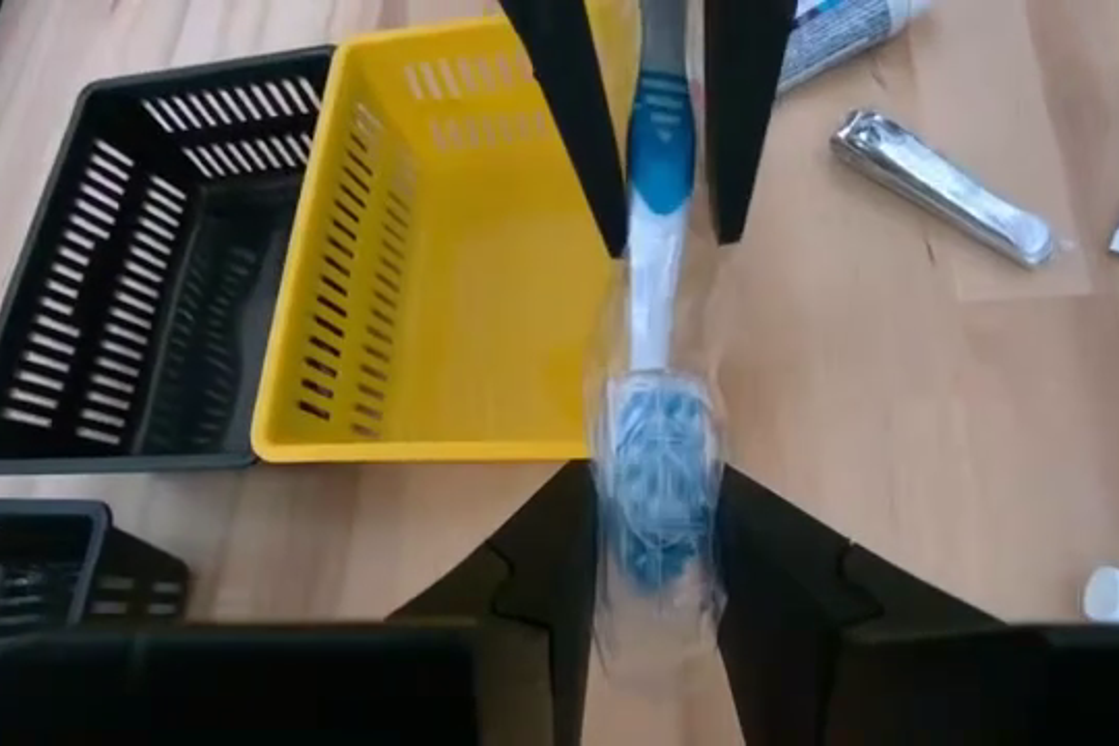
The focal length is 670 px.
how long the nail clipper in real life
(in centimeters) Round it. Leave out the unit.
8
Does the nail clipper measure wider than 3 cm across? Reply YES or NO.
NO.
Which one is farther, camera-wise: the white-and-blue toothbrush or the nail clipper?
nail clipper
